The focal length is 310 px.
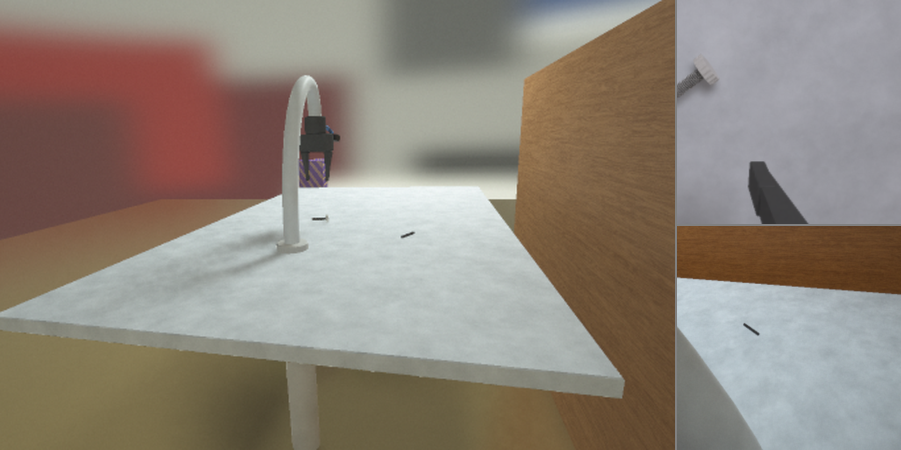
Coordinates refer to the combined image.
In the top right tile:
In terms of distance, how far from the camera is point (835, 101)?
332mm

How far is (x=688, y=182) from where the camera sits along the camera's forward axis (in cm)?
32.2

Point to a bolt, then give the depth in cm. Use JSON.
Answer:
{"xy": [689, 81], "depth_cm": 26.4}

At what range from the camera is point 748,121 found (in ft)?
1.032

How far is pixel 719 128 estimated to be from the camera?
309mm

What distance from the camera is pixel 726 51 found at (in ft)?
0.924
